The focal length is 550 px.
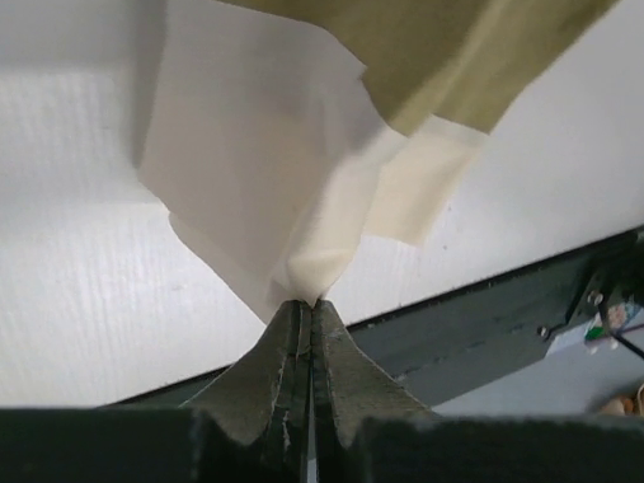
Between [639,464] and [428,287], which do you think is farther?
[428,287]

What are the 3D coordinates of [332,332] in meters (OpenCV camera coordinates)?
(0.002, 0.019, 0.112)

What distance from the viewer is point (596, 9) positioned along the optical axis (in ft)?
0.901

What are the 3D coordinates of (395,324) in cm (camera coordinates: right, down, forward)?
(5.0, 5.6, 37.1)

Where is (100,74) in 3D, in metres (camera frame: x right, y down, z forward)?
(-0.077, -0.058, 0.188)

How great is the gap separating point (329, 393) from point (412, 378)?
0.358m

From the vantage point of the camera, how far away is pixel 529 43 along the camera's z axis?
272 mm

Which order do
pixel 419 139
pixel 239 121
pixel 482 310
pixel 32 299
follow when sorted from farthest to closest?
pixel 482 310 → pixel 419 139 → pixel 32 299 → pixel 239 121

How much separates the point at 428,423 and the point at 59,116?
193 mm

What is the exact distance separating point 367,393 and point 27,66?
16.0 cm

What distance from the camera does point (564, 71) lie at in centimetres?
30.6

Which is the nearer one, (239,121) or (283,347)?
(283,347)

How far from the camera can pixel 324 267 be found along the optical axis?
0.501 feet

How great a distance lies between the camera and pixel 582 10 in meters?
0.273

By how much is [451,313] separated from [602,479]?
380 mm

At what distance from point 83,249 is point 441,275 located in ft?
0.741

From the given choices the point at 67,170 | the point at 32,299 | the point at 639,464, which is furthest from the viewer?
the point at 32,299

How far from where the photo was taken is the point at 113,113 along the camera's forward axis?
0.648 feet

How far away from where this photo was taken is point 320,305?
0.135 m

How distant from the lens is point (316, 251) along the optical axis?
0.153m

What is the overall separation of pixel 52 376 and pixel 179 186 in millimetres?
123

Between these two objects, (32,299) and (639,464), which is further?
(32,299)

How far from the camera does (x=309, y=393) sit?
0.087 meters
